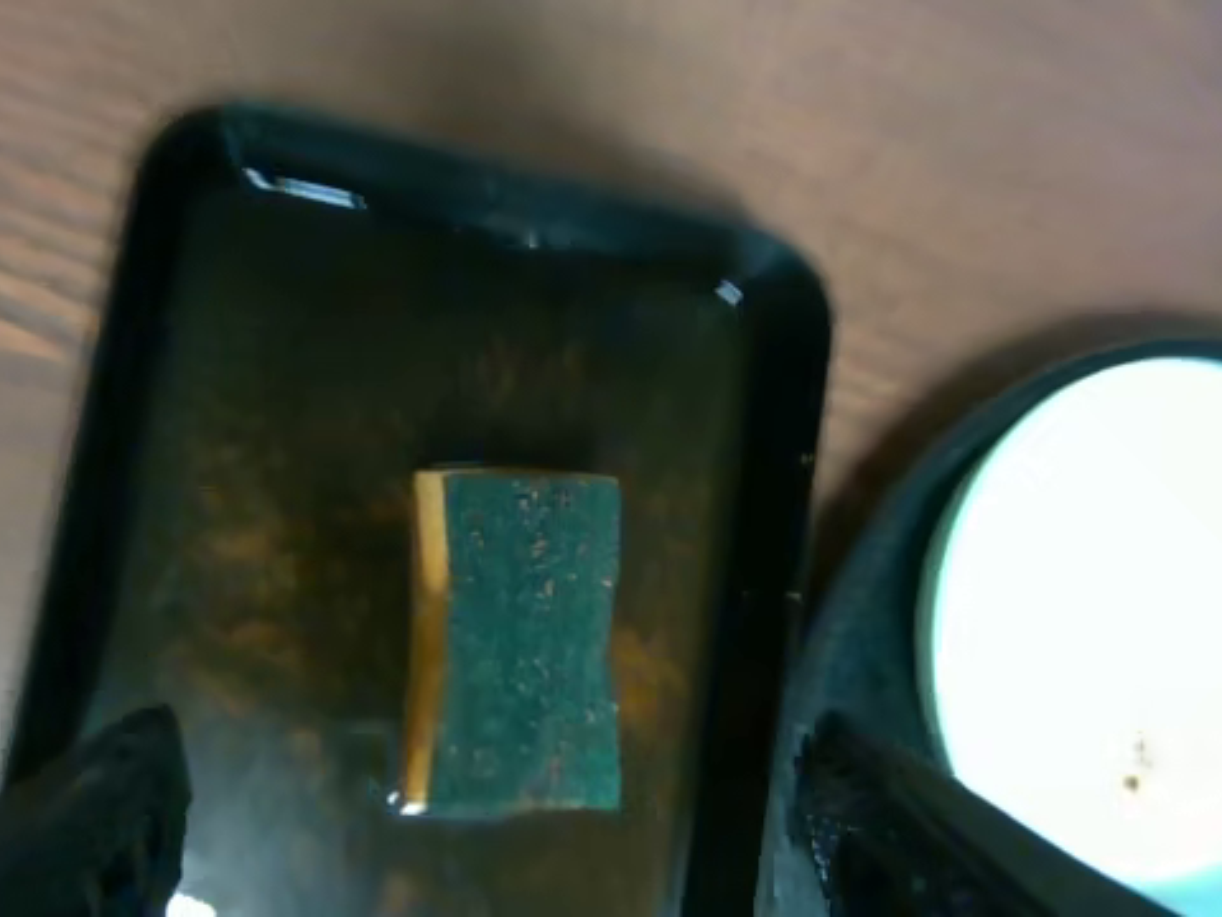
How wide is the sponge at (515,635) where the fingers would close on it (cm)? Reply in plain English.
5 centimeters wide.
So how long's the sponge at (515,635) (cm)? Reply in plain English.
Estimated 9 centimeters.
